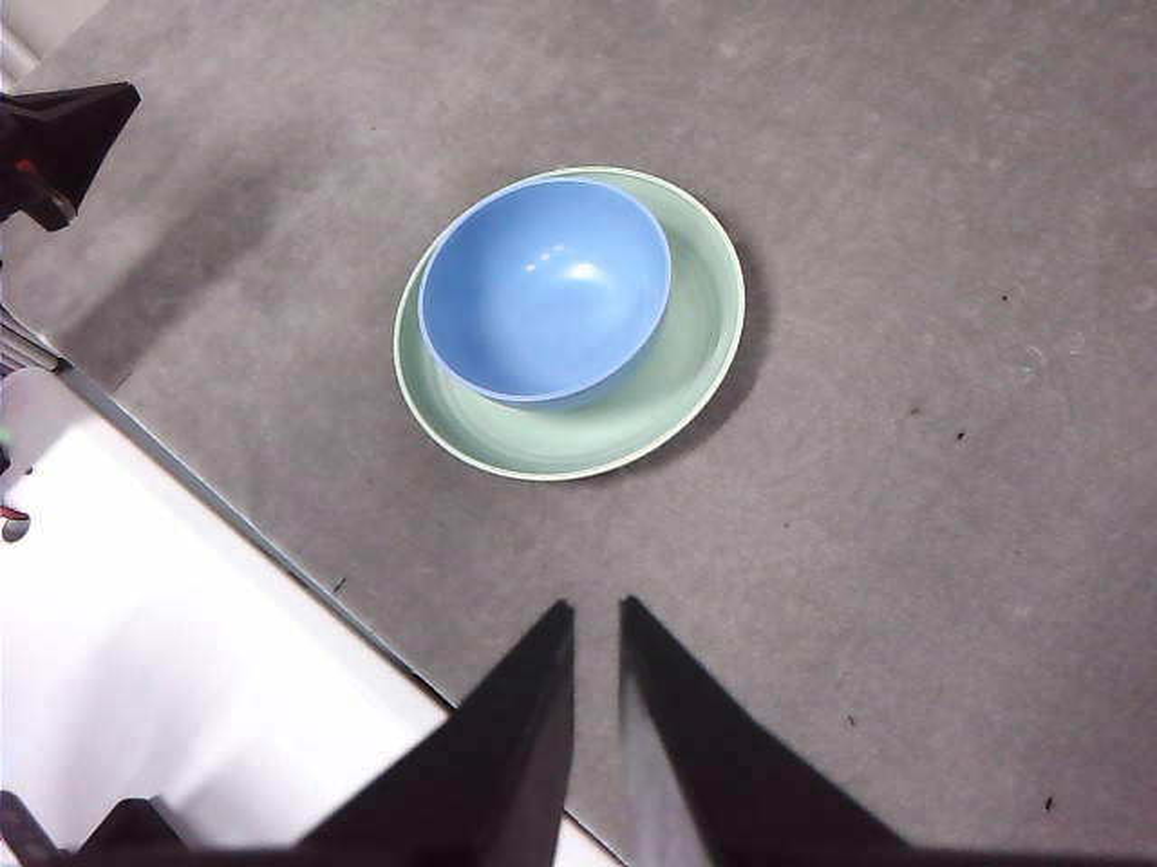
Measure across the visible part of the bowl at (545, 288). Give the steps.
Physical size ≈ 12.8 cm
Edge pixels: (497, 398), (594, 180)
Size in pixels = √((594 − 497)² + (398 − 180)²) = 239 px
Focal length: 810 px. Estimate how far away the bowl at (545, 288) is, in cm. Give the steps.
Depth = focal length × physical size / size in pixels = 810 × 12.8 / 239 = 43.4 cm
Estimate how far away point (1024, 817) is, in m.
0.336
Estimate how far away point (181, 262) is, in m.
0.561
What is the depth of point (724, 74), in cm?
52.9
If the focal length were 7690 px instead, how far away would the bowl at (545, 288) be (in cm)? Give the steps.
Depth = focal length × physical size / size in pixels = 7690 × 12.8 / 239 = 411.8 cm
